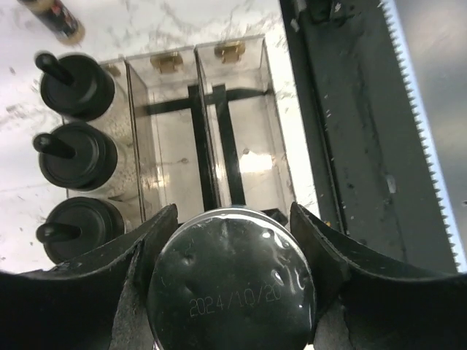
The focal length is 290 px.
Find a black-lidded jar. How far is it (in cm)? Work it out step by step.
Pixel: (99, 169)
Edge pixels: (33, 143), (135, 173)
Apparent size = √((135 − 33)² + (173 − 143)²) = 106 px
Physical size ≈ 9.9 cm
Distance from the camera = focal length × physical size ÷ apparent size = 290 × 9.9 ÷ 106 = 27.1 cm
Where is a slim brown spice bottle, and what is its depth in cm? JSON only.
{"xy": [52, 12], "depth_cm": 34.3}
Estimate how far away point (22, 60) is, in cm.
39.7
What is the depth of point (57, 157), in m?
0.248
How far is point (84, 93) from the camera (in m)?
0.263
